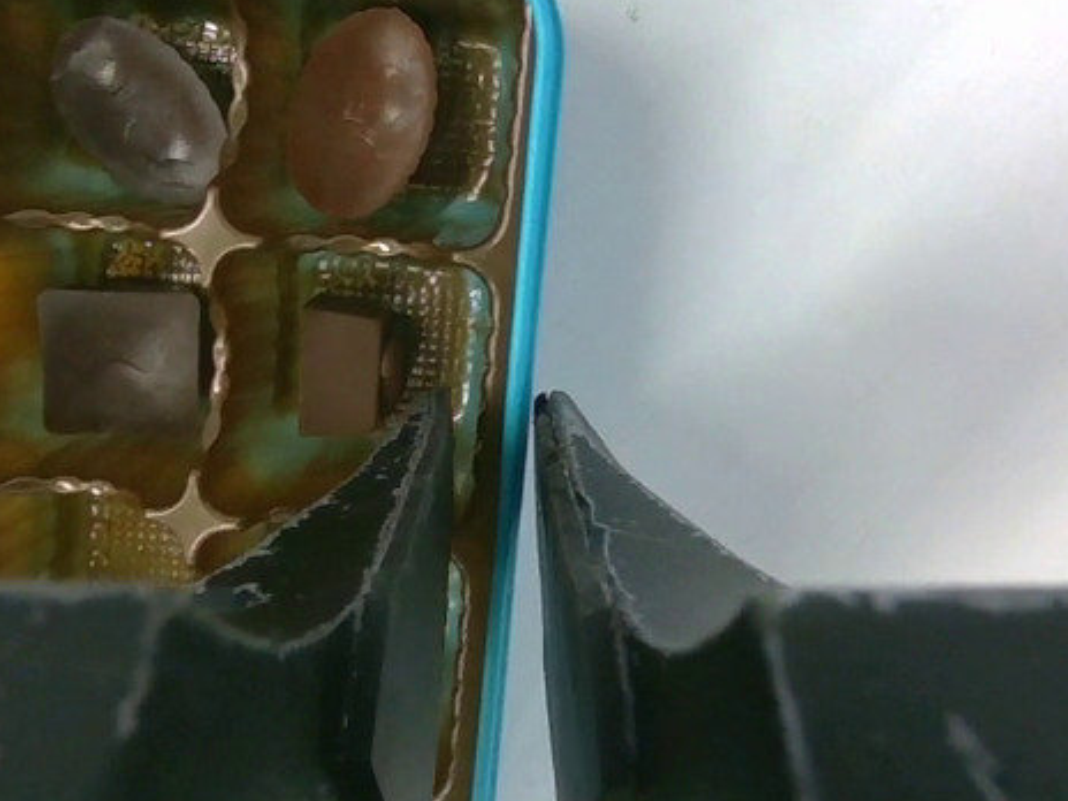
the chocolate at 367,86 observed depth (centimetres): 16.3
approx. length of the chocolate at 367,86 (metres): 0.036
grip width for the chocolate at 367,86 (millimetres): 24
